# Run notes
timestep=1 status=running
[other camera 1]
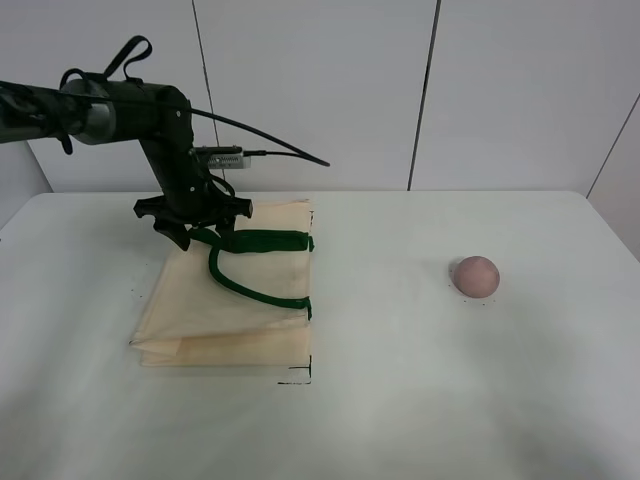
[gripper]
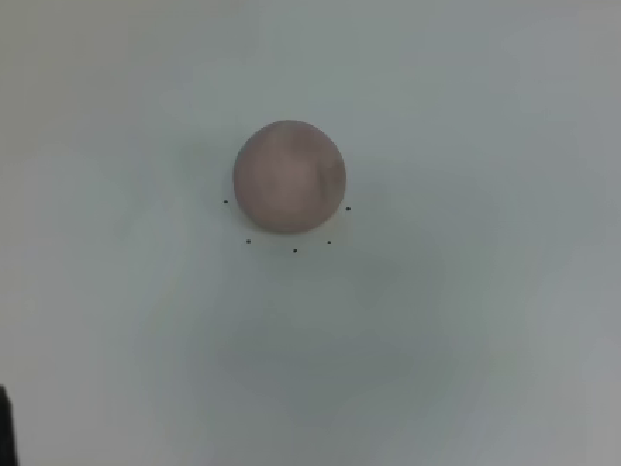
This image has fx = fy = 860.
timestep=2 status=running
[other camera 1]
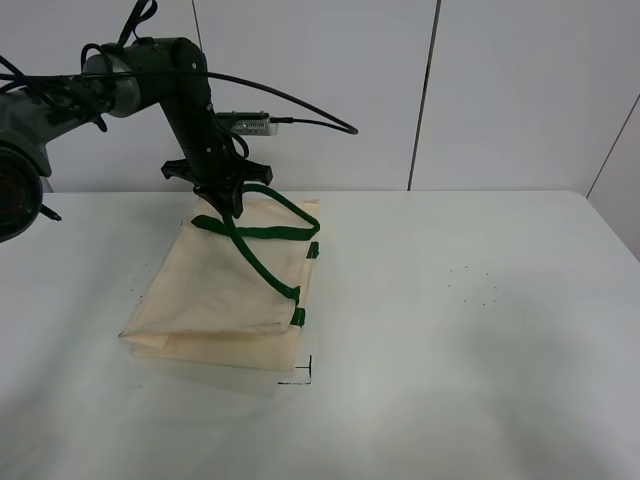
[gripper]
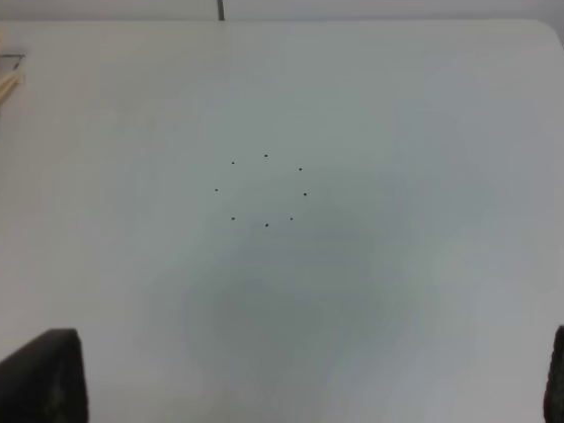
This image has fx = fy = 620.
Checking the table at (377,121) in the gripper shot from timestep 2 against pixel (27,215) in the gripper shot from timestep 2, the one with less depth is pixel (27,215) in the gripper shot from timestep 2.
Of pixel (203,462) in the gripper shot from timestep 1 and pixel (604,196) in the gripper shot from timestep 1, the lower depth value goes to pixel (203,462) in the gripper shot from timestep 1.
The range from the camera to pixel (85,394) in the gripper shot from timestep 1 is 0.43 m.
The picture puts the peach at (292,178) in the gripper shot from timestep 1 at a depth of 0.47 m.
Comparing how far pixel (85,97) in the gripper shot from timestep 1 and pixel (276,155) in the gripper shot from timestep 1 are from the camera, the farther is pixel (85,97) in the gripper shot from timestep 1.
